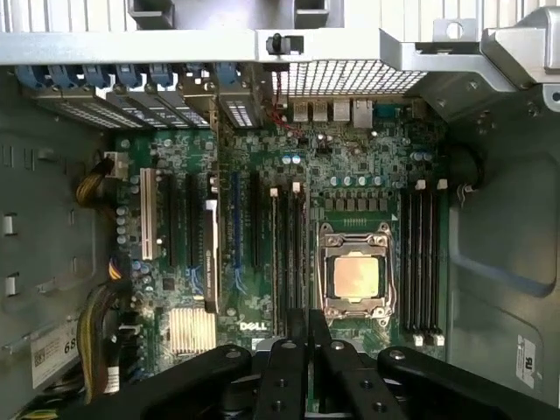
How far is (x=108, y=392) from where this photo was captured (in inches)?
11.05

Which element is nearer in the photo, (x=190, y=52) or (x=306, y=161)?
(x=190, y=52)

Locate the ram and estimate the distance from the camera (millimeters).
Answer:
(303, 282), 332 millimeters

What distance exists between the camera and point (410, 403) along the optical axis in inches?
3.74

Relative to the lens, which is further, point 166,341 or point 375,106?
point 166,341

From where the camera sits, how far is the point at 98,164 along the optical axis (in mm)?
274

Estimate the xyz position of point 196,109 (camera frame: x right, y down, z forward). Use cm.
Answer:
(-6.1, -7.6, 25.2)

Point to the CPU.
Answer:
(358, 276)

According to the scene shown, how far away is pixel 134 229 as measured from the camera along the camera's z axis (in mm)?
334

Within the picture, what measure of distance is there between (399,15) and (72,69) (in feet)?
1.00

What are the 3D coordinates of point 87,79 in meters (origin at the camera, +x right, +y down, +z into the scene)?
(-0.119, -0.083, 0.211)

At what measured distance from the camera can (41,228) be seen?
24.1 cm

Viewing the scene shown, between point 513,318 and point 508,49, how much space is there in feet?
0.58

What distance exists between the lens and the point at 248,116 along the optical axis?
0.28 metres

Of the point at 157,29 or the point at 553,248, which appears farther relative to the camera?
the point at 157,29

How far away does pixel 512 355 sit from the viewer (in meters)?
0.24

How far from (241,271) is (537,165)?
248 mm

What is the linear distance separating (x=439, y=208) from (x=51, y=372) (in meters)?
0.35

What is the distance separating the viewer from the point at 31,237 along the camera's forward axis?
9.11 inches
